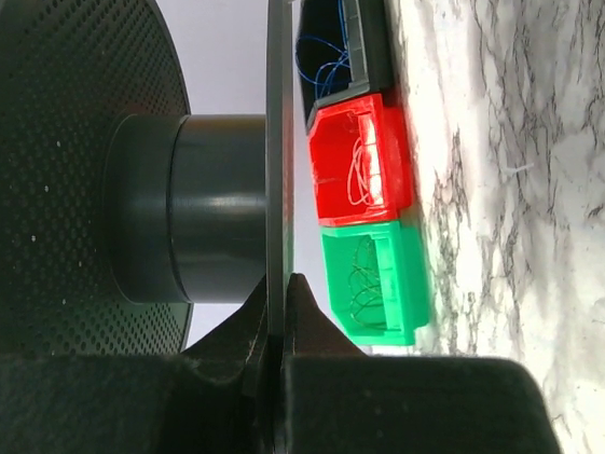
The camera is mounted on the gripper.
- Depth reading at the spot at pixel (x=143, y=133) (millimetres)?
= 158
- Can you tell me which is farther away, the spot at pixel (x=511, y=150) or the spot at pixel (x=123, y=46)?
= spot at pixel (x=511, y=150)
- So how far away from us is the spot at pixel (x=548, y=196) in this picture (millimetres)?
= 217
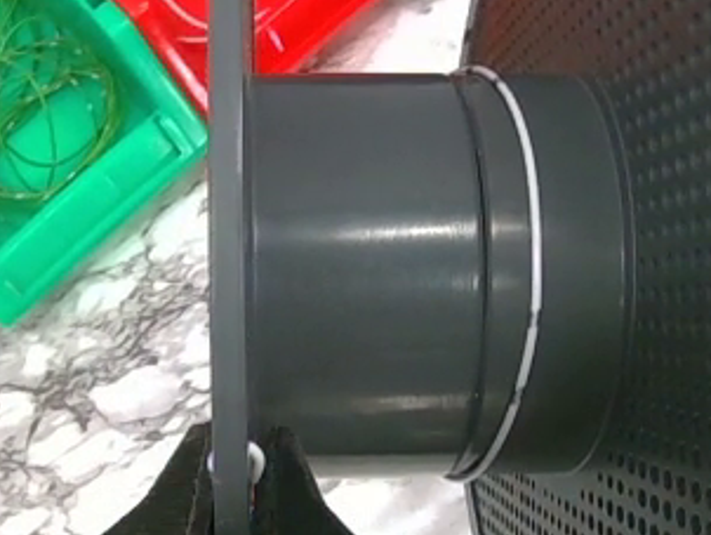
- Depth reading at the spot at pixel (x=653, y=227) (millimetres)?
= 151
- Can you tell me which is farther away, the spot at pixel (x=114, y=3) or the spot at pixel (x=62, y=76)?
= spot at pixel (x=62, y=76)
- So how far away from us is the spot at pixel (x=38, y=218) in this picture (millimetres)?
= 369
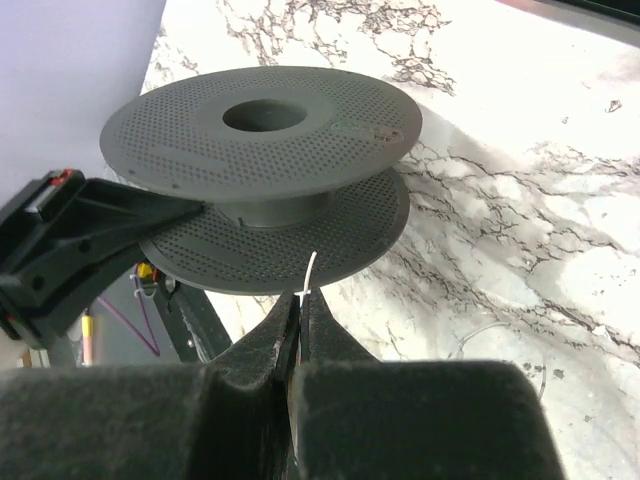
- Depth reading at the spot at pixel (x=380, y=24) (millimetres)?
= 342
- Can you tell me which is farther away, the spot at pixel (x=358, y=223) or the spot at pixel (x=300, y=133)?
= spot at pixel (x=358, y=223)
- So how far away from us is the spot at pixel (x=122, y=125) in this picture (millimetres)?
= 229
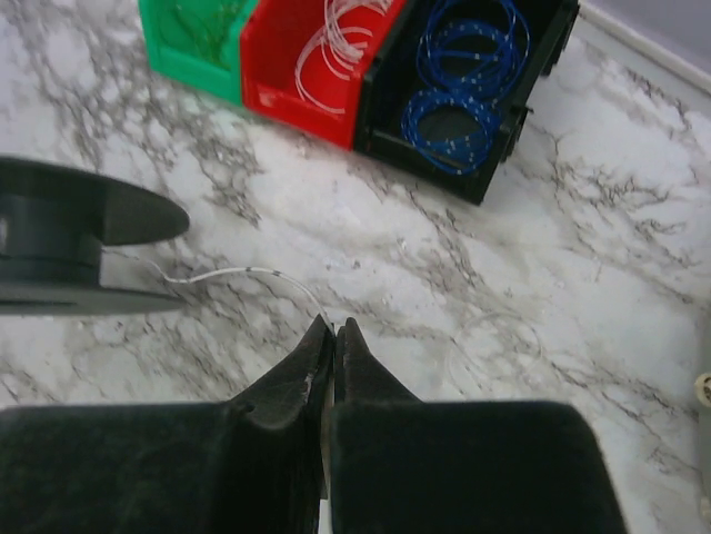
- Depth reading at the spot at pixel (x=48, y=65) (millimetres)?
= 521
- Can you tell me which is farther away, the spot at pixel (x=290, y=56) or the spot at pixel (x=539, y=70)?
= spot at pixel (x=290, y=56)
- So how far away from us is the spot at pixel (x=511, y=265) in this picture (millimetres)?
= 360
